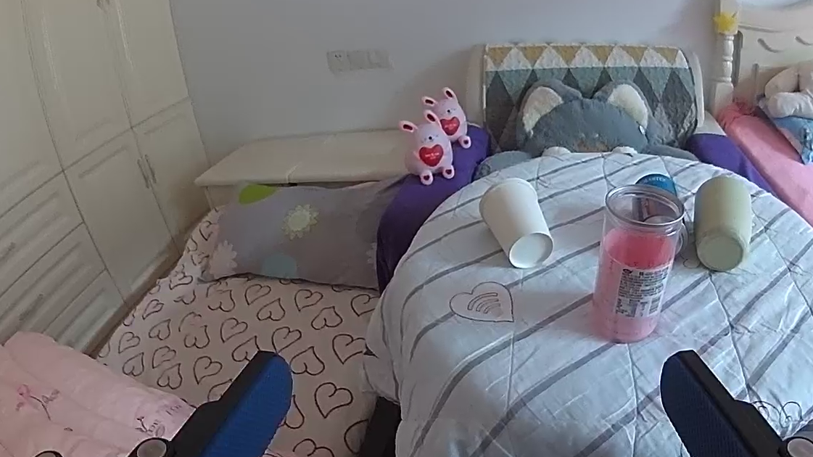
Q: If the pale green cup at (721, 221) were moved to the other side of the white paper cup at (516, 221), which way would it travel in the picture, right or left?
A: left
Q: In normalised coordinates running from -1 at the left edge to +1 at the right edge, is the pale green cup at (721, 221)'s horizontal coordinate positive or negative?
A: positive
